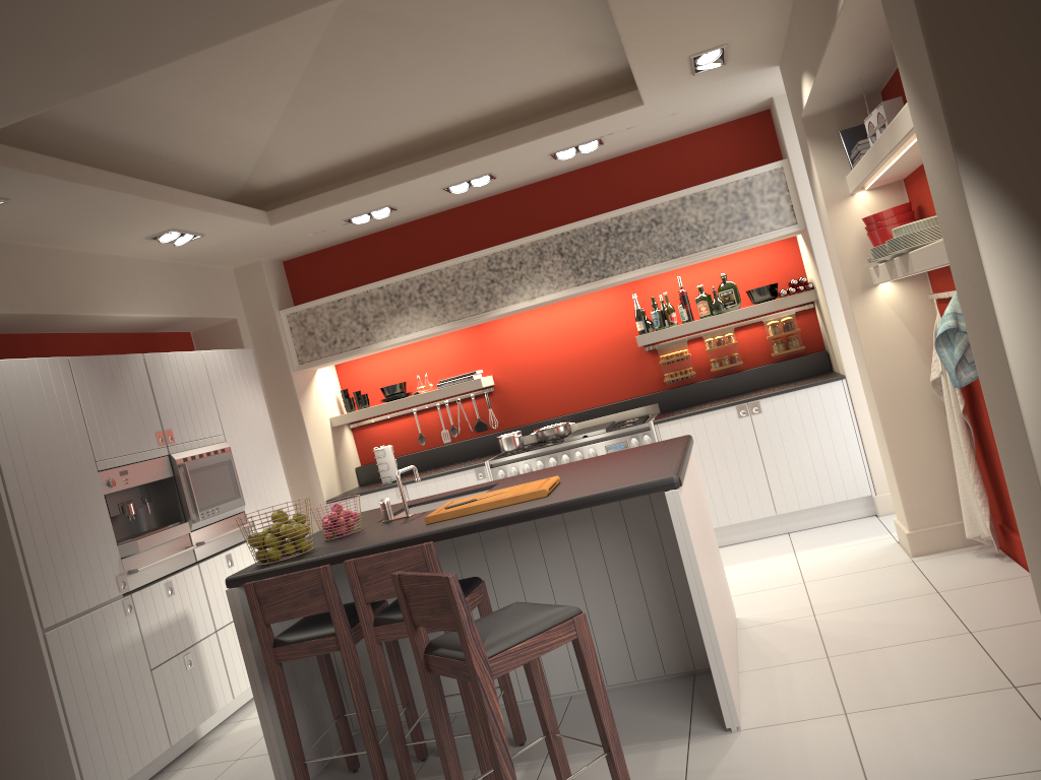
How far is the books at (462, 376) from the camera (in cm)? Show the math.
Opposite edges: (437, 385), (482, 373)
Real span ~ 38.7 cm
Apparent span = sqrt((482 - 437)**2 + (385 - 373)**2) = 47 px
Focal length ~ 900 px
Distance = focal length * real span / apparent span = 900 * 38.7 / 47 = 741.1 cm
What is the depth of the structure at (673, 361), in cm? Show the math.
Opposite edges: (670, 341), (681, 381)
Real span ~ 33.1 cm
Apparent span = sqrt((681 - 670)**2 + (381 - 341)**2) = 41 px
Distance = focal length * real span / apparent span = 900 * 33.1 / 41 = 726.6 cm
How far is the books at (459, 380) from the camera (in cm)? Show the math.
Opposite edges: (436, 385), (482, 373)
Real span ~ 39.9 cm
Apparent span = sqrt((482 - 436)**2 + (385 - 373)**2) = 48 px
Distance = focal length * real span / apparent span = 900 * 39.9 / 48 = 748.1 cm
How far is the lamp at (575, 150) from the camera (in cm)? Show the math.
Opposite edges: (554, 158), (602, 142)
Real span ~ 35.3 cm
Apparent span = sqrt((602 - 554)**2 + (158 - 142)**2) = 51 px
Distance = focal length * real span / apparent span = 900 * 35.3 / 51 = 622.9 cm
